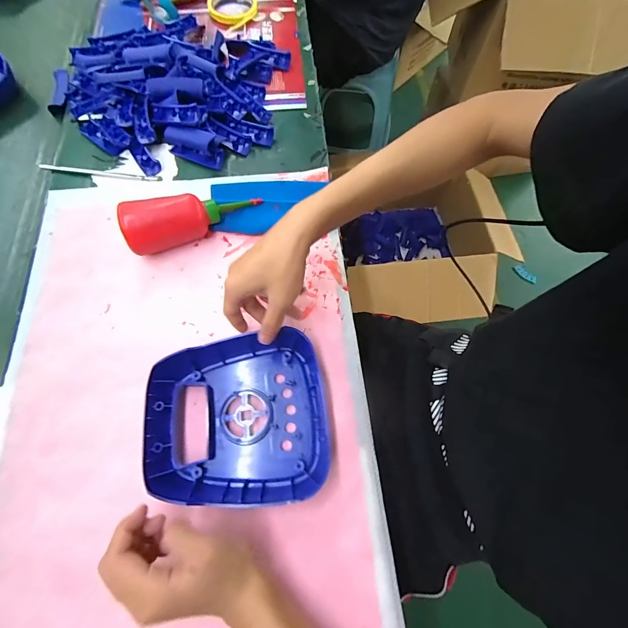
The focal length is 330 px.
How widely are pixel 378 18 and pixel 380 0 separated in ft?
0.128

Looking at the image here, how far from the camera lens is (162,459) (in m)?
0.326

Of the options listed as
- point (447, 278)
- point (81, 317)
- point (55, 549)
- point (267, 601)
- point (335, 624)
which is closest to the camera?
point (267, 601)

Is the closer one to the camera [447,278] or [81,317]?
[81,317]

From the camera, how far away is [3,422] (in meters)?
0.360

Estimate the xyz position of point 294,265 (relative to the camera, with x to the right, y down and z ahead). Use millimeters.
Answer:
(-18, -46, 311)

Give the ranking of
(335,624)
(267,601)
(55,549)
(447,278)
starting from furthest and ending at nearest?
(447,278) > (55,549) > (335,624) > (267,601)

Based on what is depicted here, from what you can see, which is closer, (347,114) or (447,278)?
(447,278)

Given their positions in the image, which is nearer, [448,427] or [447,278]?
[448,427]

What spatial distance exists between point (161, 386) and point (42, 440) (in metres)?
0.143

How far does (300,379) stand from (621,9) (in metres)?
1.180

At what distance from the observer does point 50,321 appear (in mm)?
405

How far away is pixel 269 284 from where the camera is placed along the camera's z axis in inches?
12.24

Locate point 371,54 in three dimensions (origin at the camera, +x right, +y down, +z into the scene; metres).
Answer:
(0.176, -0.790, 1.018)

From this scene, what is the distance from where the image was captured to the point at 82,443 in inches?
14.14

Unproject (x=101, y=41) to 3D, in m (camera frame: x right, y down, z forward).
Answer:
(-0.370, -0.474, 0.582)

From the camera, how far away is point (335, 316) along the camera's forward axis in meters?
0.409

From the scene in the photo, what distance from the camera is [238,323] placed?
1.234 ft

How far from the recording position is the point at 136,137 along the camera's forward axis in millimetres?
497

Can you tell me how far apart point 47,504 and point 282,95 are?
0.640 m

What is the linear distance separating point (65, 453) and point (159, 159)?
41.4 cm

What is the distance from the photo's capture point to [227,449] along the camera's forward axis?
348 mm

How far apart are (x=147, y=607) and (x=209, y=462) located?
12.3cm
